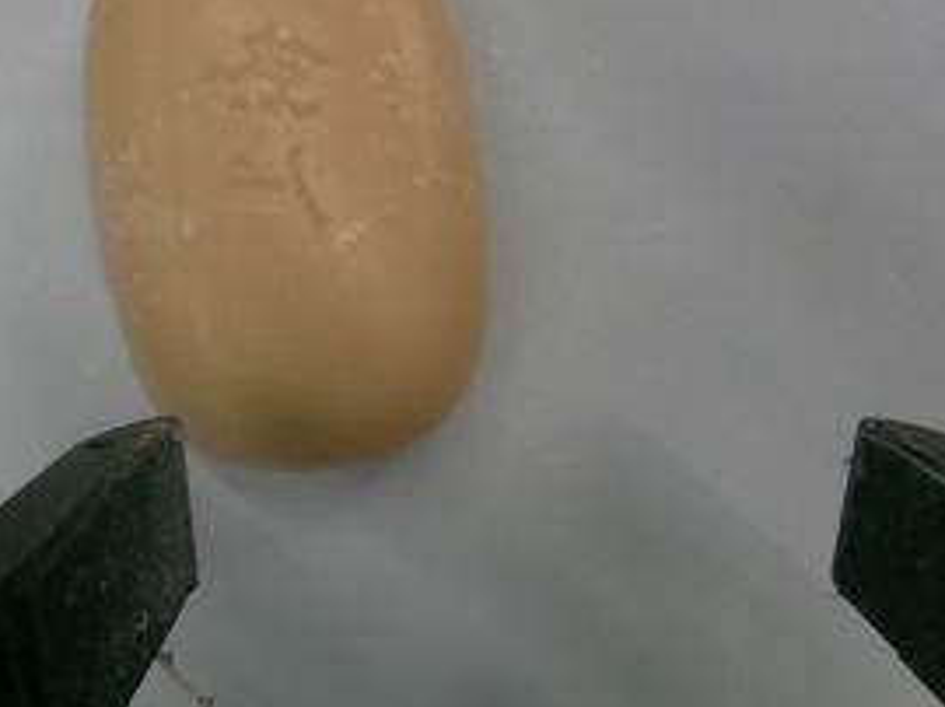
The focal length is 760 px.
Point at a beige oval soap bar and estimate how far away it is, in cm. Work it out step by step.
Pixel: (281, 131)
Opposite edges: (103, 229), (481, 229)
Apparent size = 481 - 103 = 378 px
True size ≈ 5.3 cm
Distance from the camera = focal length * true size / apparent size = 760 * 5.3 / 378 = 10.7 cm
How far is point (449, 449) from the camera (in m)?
0.13
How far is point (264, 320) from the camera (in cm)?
10.2
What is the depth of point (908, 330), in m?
0.13
